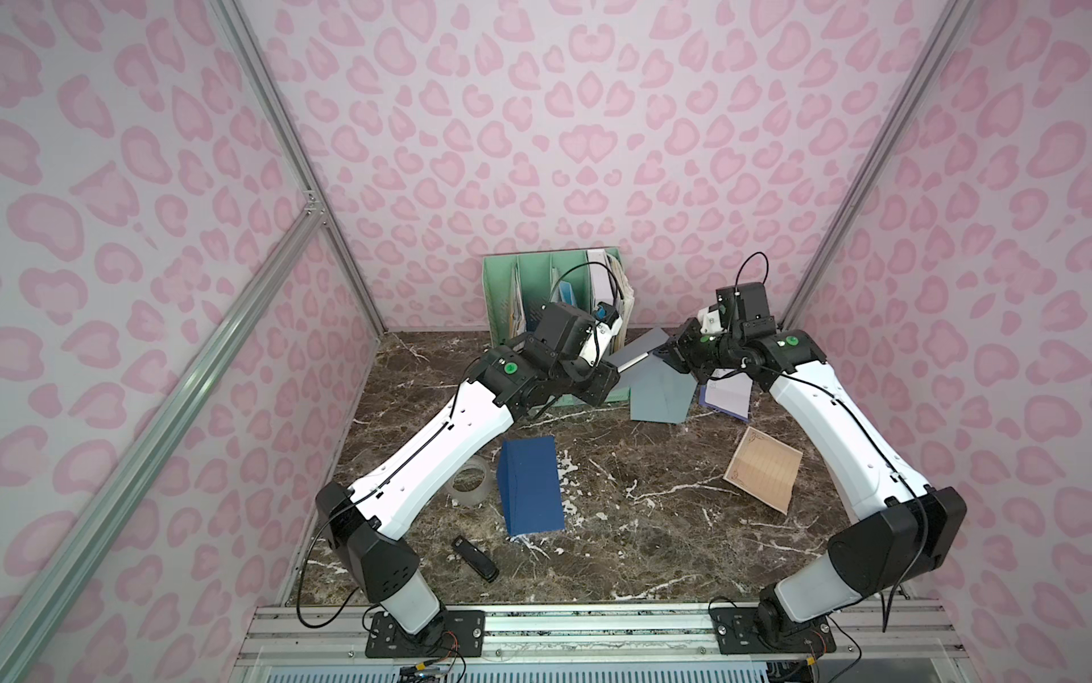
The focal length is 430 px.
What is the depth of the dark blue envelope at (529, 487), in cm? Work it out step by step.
Edges: (500, 491), (558, 483)
Physical size ≈ 12.7 cm
Size in the image = sqrt((558 - 500)^2 + (491 - 483)^2) = 59 px
Depth = focal length * physical size / size in the image = 430 * 12.7 / 59 = 92.6 cm
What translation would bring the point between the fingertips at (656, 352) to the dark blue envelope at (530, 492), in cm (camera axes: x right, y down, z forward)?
-24.3, 29.9, 12.7
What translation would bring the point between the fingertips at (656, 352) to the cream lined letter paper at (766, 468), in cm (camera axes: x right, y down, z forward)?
28.3, 25.6, 16.1
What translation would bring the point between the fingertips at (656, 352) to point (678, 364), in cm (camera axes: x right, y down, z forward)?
2.1, 2.3, -7.8
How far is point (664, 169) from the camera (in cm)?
93.6
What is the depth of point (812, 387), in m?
0.507
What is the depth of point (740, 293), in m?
0.593
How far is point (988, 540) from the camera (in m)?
0.702
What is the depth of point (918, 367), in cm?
83.2
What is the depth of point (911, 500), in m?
0.426
